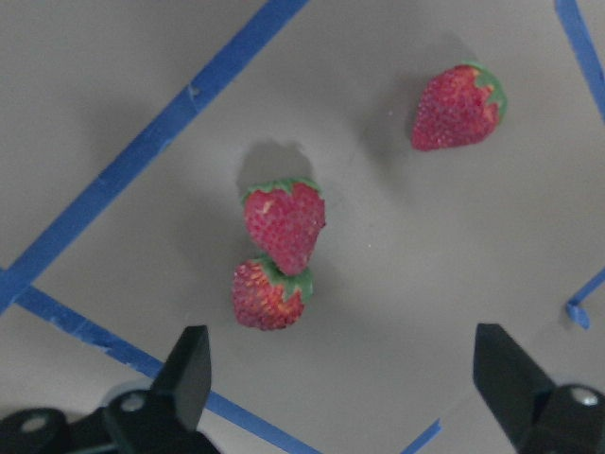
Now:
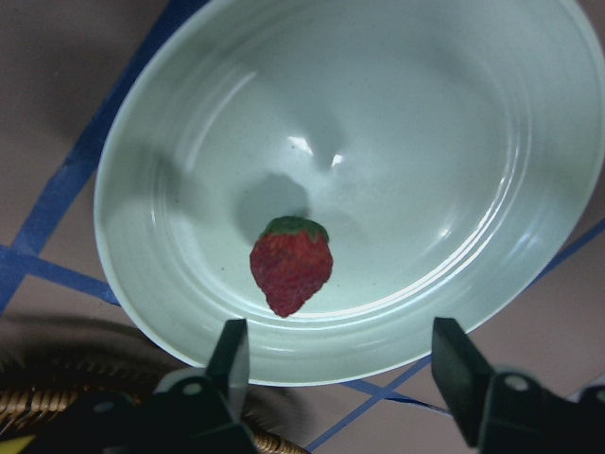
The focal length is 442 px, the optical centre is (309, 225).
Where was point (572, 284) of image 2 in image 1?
out of view
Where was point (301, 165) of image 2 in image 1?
out of view
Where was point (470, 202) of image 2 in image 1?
out of view
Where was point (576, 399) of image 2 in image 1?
on the gripper
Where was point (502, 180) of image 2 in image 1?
out of view
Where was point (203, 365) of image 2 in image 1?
on the gripper
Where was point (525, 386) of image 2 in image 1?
on the gripper
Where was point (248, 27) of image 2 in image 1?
out of view
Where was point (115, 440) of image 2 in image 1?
on the gripper
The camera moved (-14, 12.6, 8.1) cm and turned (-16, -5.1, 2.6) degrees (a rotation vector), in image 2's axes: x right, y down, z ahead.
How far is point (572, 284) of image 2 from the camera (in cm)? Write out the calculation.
Match in image 1: out of view, so can't triangulate
Depth ~ 27.8 cm
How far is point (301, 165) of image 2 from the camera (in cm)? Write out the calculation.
Match in image 1: out of view, so can't triangulate
Depth ~ 16.7 cm
